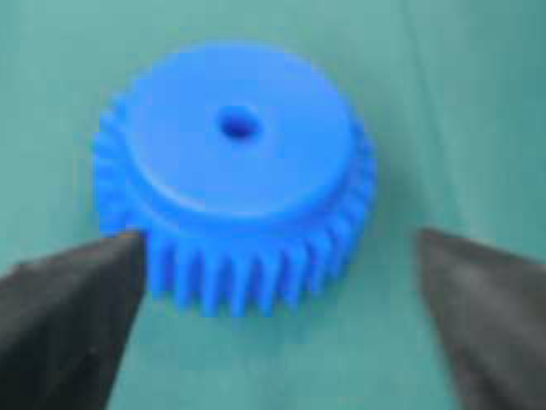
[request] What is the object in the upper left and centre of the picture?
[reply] It is a blue gear with teeth around its edge.
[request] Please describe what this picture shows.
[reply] The picture shows a blue toothed gear resting on a green surface, with blurred dark gripper fingers at the lower left and right edges.
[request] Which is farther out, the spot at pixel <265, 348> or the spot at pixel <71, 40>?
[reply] spot at pixel <71, 40>
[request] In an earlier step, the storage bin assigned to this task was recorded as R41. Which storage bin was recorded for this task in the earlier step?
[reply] Bin R41.
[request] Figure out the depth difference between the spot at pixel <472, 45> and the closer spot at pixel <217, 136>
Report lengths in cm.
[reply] 8.3
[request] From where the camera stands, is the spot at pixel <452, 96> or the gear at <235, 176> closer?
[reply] gear at <235, 176>
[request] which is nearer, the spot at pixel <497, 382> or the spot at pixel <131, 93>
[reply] spot at pixel <497, 382>
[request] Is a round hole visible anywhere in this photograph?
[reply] Yes, a round hole is visible.
